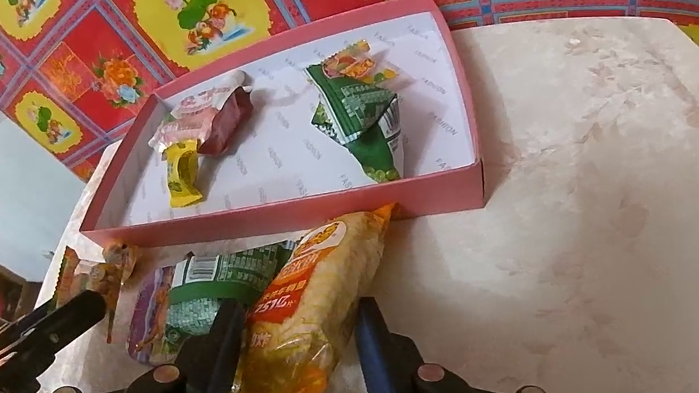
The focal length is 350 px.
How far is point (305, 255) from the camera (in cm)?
12.7
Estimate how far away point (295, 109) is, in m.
0.25
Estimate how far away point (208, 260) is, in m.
0.16
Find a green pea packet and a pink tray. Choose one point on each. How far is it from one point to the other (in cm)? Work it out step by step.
Green pea packet: at (355, 113), depth ≈ 14.9 cm
Pink tray: at (453, 190), depth ≈ 13.7 cm
Difference across the image ≈ 5.3 cm
Depth difference = 14.9 − 13.7 = 1.2 cm
Distance = √(difference across the image² + depth difference²) = √(5.3² + 1.2²) = 5.4 cm
